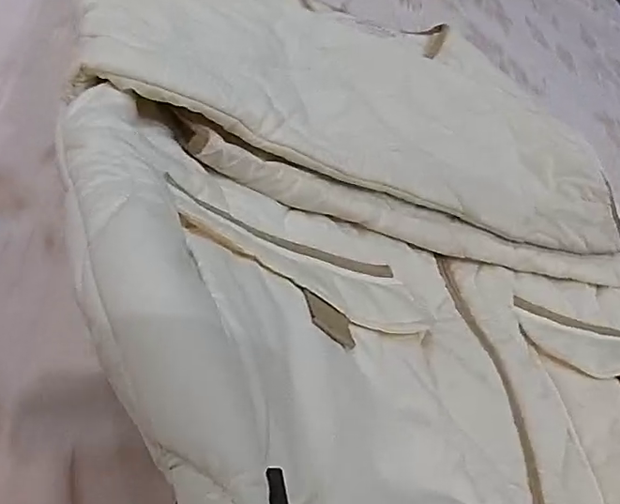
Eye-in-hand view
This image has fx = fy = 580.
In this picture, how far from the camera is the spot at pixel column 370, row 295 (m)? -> 0.283 metres.
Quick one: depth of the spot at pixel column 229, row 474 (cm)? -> 10.0 centimetres.
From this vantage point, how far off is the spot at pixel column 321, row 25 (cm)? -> 39.5 centimetres.
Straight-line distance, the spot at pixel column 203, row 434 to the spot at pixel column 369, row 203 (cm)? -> 22.9 centimetres.
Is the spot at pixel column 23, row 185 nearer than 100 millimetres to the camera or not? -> No.
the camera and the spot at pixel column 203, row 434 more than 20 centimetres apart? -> No.
